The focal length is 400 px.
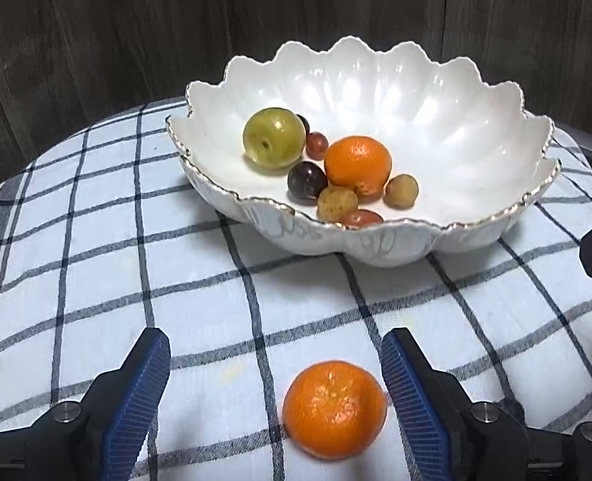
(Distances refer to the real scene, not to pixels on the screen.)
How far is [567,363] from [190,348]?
0.218 meters

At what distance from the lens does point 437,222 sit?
26.1 centimetres

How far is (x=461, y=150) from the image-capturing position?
320mm

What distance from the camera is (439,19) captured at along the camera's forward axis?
47.8cm

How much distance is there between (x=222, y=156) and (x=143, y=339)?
0.219 meters

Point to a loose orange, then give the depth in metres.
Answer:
[335,409], 0.150 metres

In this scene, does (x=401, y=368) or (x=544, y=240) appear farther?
(x=544, y=240)

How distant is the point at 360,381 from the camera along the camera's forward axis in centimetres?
16.0

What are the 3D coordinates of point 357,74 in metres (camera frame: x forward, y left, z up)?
(0.372, -0.063, 0.166)

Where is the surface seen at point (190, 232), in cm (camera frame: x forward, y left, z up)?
(27.5, 7.5, 0.6)

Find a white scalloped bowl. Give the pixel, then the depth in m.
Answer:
(507,220), 0.186 m

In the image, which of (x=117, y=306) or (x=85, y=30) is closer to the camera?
(x=117, y=306)

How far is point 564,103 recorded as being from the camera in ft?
1.495

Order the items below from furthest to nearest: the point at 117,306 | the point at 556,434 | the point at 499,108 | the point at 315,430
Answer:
the point at 499,108, the point at 117,306, the point at 315,430, the point at 556,434

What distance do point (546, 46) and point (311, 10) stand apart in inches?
14.44

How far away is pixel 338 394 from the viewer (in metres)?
0.155

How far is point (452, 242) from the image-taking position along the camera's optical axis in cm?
19.8

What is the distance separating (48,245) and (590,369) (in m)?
0.382

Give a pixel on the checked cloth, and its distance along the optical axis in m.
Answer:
[72, 258], 0.256 m

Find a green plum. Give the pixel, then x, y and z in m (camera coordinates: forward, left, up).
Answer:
[274, 137], at (0.286, 0.016, 0.076)

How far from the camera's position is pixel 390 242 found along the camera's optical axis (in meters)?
0.184
